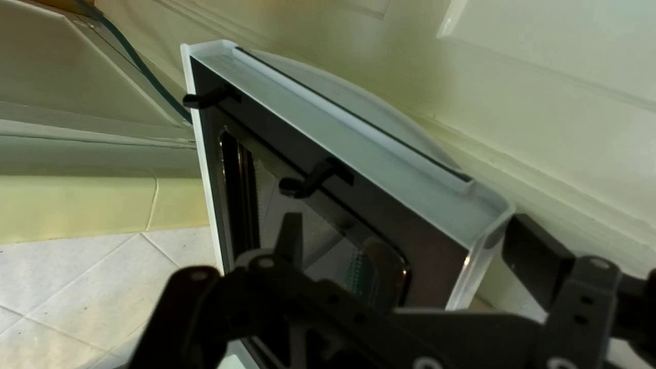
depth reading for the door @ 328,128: 0.197 m.
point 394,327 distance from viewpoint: 0.079 m.
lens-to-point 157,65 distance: 0.801 m.
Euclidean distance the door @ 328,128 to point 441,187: 0.067 m.
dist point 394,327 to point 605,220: 0.372 m.
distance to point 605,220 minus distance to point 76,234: 0.050 m.
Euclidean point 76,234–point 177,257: 0.104 m.
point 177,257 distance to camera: 0.393 m.
